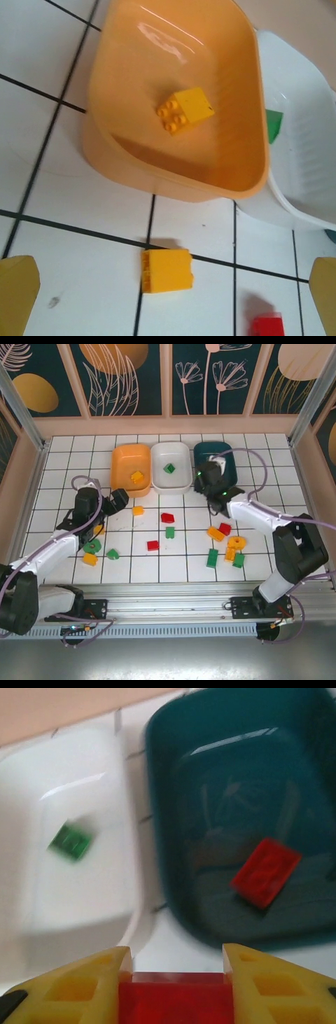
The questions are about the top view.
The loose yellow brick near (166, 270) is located 0.130 m from the end effector's fingertips.
